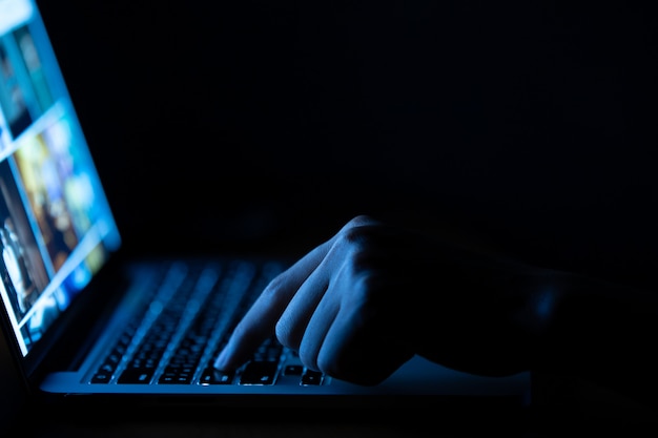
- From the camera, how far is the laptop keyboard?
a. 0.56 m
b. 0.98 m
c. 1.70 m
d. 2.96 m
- a. 0.56 m
